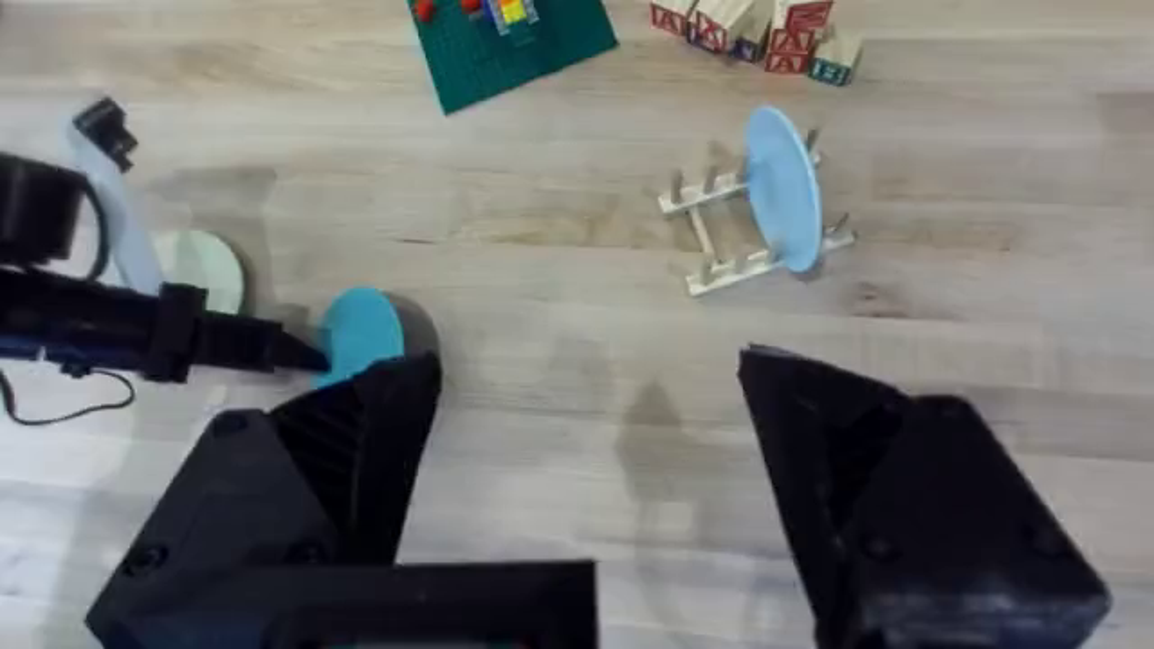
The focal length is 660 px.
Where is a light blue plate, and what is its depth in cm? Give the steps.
Location: (783, 179)
Edges: (762, 107), (803, 271)
Size in the image = sqrt((803 - 762)^2 + (271 - 107)^2) = 169 px
Real size: about 11.2 cm
Distance = focal length * real size / size in the image = 660 * 11.2 / 169 = 43.7 cm
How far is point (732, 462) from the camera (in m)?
0.487
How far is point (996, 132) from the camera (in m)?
0.501
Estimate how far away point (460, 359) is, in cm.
53.1
